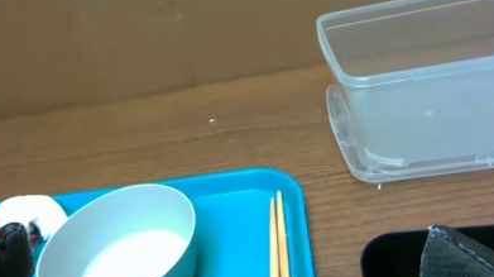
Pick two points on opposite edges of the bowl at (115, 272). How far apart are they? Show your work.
Actual size ≈ 11.7 cm
Edge pixels: (41, 254), (195, 254)
Size in the image = 195 - 41 = 154 px
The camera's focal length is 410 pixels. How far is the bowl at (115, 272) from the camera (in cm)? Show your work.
Distance = focal length × actual size / size in the image = 410 × 11.7 / 154 = 31.1 cm
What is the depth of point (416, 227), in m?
0.32
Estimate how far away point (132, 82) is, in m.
0.67
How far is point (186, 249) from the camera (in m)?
0.29
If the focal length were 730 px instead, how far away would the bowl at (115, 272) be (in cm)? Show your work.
Distance = focal length × actual size / size in the image = 730 × 11.7 / 154 = 55.5 cm
